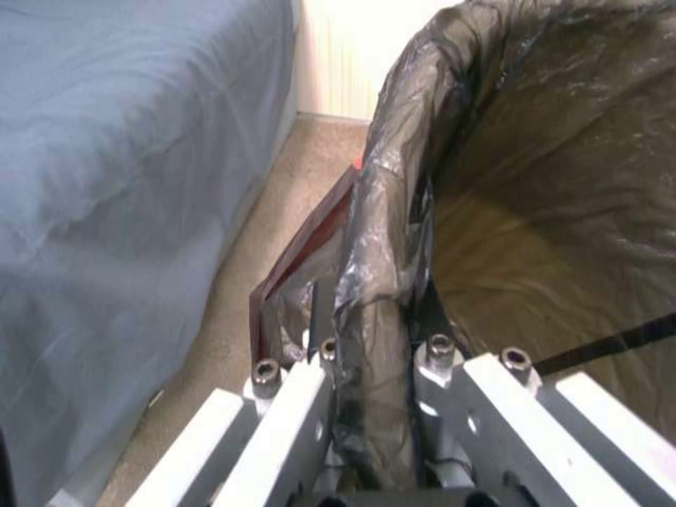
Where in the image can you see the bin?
[536, 212]

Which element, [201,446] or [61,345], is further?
[61,345]

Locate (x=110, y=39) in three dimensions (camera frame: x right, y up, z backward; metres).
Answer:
(-0.282, 0.208, -0.426)

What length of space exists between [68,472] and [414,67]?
0.346 metres

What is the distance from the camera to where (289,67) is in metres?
0.702

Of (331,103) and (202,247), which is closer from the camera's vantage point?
(202,247)

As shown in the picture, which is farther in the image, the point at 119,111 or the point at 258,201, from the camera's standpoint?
the point at 258,201

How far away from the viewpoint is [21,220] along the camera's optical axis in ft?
0.818

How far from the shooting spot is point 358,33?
79.6 centimetres

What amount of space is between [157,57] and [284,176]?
1.303 ft

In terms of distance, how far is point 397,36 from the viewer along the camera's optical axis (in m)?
0.781

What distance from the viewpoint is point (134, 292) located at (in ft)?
1.050

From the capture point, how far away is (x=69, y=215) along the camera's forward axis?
272mm

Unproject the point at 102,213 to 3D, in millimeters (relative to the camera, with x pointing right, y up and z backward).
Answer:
(-201, 30, -295)

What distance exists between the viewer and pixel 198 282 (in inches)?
16.05

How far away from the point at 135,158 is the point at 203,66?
0.150 meters

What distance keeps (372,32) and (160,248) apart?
63.8cm

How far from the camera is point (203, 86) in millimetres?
422
